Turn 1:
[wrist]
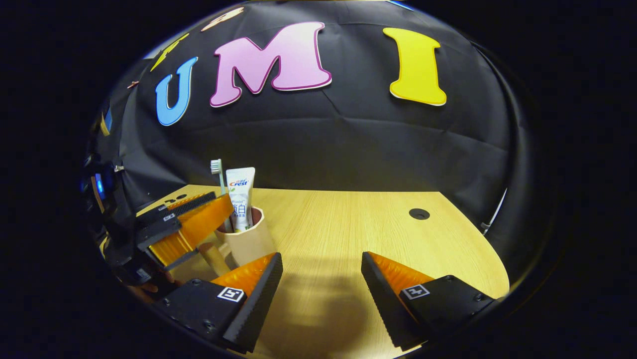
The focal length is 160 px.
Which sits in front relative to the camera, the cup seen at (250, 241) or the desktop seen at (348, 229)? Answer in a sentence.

The cup is in front.

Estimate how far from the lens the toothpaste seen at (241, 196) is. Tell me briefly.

21.0 centimeters, roughly.

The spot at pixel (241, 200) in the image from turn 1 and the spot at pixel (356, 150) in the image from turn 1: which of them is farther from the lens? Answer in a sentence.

The spot at pixel (356, 150) in the image from turn 1 is further away.

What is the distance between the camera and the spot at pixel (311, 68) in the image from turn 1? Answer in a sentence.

Its depth is about 29.2 centimeters.

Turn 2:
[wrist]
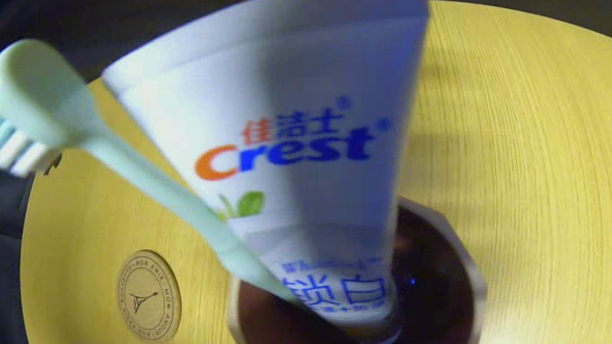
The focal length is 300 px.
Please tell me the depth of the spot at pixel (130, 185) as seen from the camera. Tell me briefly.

Roughly 27.0 centimeters from the viewpoint.

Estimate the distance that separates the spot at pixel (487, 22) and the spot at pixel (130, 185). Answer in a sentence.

It comes to 40.2 centimeters.

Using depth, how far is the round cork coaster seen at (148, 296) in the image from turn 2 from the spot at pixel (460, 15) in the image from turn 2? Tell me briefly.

Somewhere around 41.8 centimeters.

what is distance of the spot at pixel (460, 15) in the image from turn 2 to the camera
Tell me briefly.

22.6 centimeters or so.

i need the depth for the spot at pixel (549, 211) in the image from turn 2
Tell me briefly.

Estimated at 14.1 centimeters.

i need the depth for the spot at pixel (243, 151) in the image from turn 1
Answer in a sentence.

It's roughly 45.4 centimeters from the lens.

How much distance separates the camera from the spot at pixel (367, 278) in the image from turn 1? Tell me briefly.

Maybe 11.1 centimeters.

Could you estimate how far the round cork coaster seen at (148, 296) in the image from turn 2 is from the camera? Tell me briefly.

21.4 centimeters from the camera.

